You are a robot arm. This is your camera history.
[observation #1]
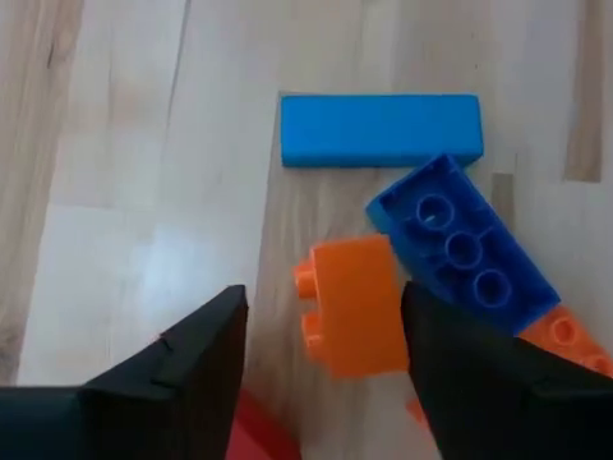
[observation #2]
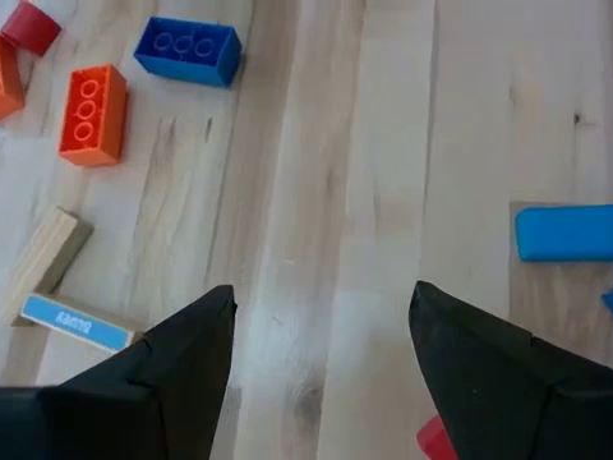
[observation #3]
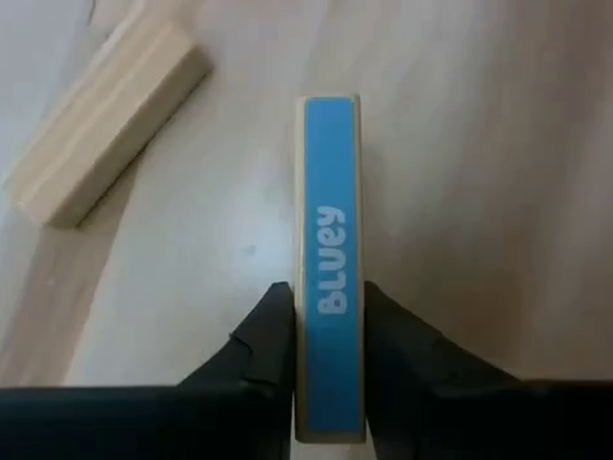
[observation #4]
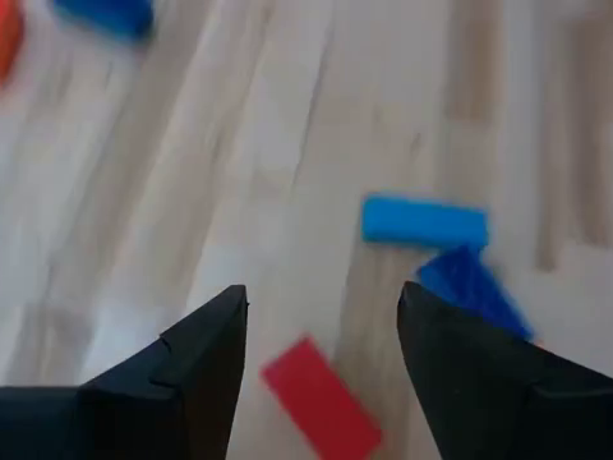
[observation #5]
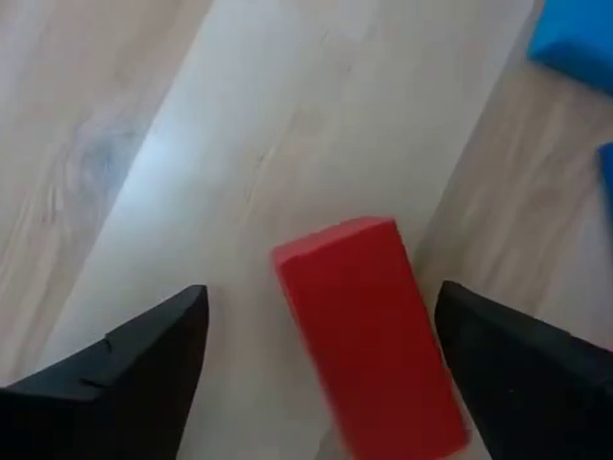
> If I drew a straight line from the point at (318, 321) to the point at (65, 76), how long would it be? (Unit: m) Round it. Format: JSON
{"answer_m": 0.10}
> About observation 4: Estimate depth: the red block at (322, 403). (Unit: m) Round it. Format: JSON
{"answer_m": 0.19}
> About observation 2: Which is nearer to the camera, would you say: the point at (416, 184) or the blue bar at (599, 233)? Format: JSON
{"answer": "blue bar at (599, 233)"}
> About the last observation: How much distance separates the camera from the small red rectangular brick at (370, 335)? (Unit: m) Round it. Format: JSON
{"answer_m": 0.10}
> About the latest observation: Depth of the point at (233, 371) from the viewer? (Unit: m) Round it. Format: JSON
{"answer_m": 0.12}
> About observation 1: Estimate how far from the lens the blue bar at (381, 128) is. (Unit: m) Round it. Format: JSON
{"answer_m": 0.15}
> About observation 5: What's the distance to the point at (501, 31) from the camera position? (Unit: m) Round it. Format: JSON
{"answer_m": 0.14}
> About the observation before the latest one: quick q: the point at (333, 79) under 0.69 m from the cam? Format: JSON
{"answer": true}
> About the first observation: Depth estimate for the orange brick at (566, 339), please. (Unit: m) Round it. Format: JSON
{"answer_m": 0.14}
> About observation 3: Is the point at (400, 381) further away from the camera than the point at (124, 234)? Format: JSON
{"answer": false}
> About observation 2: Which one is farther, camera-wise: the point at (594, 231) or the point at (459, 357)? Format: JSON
{"answer": "point at (594, 231)"}
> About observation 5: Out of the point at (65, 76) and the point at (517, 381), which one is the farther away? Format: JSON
{"answer": "point at (65, 76)"}
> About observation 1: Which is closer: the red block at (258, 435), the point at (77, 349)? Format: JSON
{"answer": "red block at (258, 435)"}
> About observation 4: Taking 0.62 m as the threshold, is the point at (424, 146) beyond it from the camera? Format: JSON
{"answer": false}
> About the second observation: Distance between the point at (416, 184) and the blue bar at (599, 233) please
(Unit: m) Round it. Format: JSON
{"answer_m": 0.09}
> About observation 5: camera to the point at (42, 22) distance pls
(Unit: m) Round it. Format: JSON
{"answer_m": 0.11}
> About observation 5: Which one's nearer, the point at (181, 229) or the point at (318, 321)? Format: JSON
{"answer": "point at (318, 321)"}
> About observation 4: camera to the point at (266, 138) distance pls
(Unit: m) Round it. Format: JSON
{"answer_m": 0.27}
